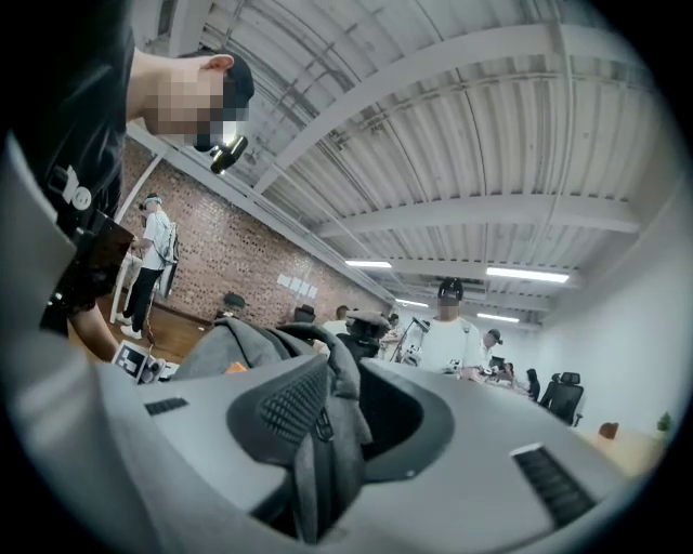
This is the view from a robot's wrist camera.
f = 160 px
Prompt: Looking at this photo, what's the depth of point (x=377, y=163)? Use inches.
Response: approx. 69 in

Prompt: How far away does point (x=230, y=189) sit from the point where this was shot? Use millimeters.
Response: approx. 2570 mm

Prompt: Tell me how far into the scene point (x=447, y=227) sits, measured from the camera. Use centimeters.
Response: approx. 227 cm

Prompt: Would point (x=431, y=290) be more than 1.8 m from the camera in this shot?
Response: yep

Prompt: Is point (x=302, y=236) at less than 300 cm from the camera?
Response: nope

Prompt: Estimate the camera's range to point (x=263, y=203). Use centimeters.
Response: approx. 294 cm

